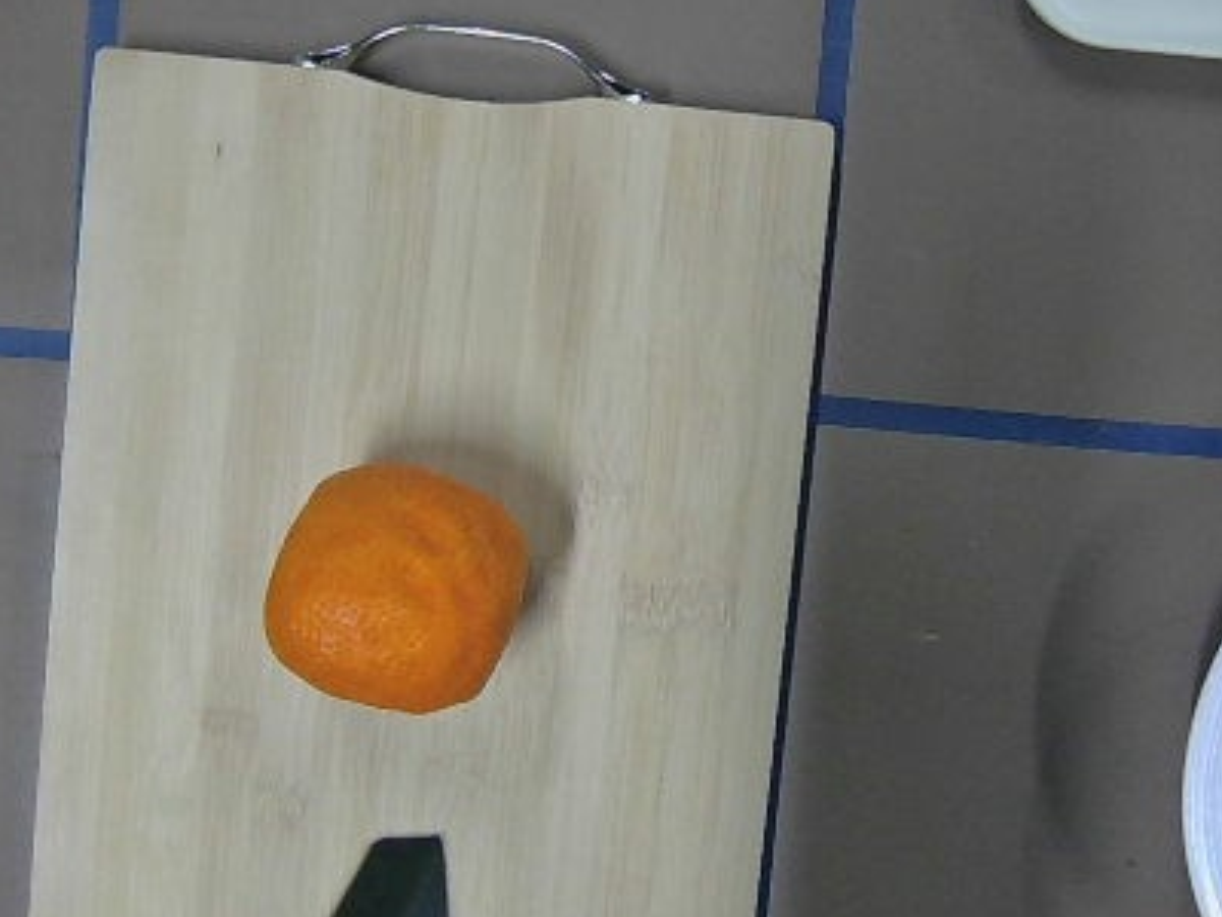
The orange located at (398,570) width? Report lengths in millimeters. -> approx. 70 mm
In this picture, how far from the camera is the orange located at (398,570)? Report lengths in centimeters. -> approx. 40.7 cm
